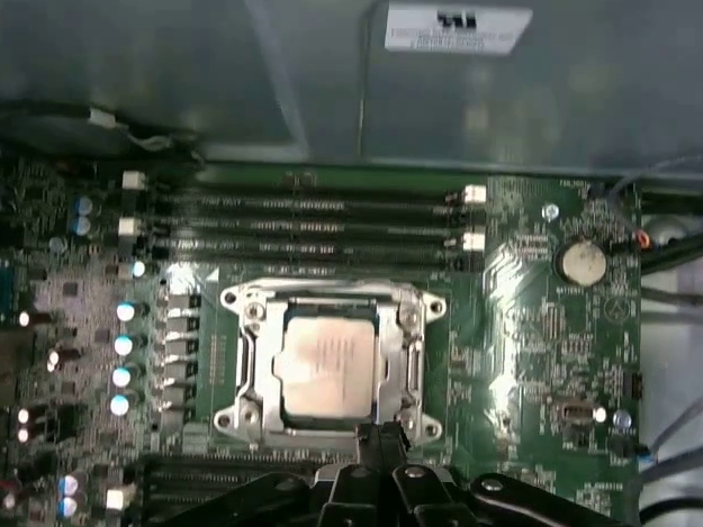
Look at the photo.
The green motherboard located at (544,330) and the cpu located at (332,369) are ten centimetres apart.
The vector from point (126,397) to point (254,275) has a length of eight centimetres.
The estimated distance from point (505,261) to point (222,318) is thirteen centimetres.
